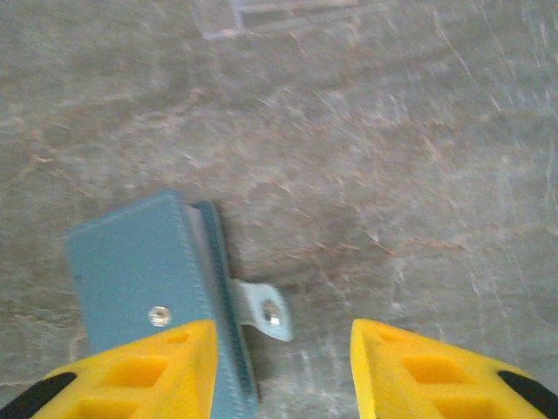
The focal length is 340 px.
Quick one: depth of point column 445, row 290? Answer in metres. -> Looks like 0.149 metres.
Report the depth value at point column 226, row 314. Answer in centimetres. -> It's 15.9 centimetres away.
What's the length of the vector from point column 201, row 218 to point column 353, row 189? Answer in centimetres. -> I get 7.4 centimetres.
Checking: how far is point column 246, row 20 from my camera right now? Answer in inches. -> Approximately 7.0 inches.
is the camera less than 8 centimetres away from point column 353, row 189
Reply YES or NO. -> NO
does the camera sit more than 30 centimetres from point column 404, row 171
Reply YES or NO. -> NO
